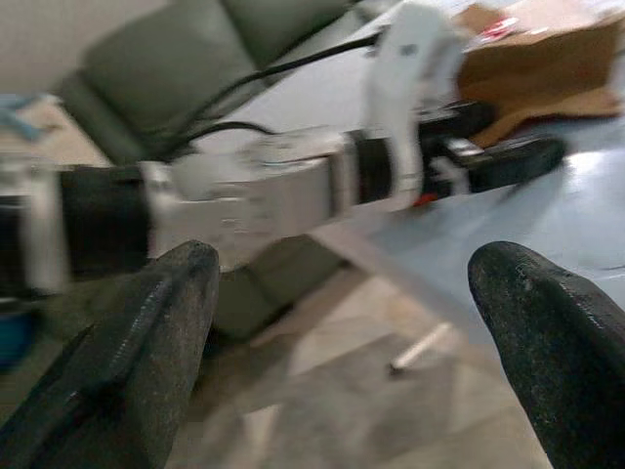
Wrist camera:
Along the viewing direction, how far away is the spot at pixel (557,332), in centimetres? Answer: Roughly 6.8 centimetres
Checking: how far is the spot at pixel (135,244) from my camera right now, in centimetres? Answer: Roughly 17.2 centimetres
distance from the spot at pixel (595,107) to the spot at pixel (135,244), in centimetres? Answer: Roughly 28.4 centimetres
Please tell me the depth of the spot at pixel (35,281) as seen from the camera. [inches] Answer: Roughly 6.1 inches
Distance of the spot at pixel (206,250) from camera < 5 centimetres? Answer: Nope
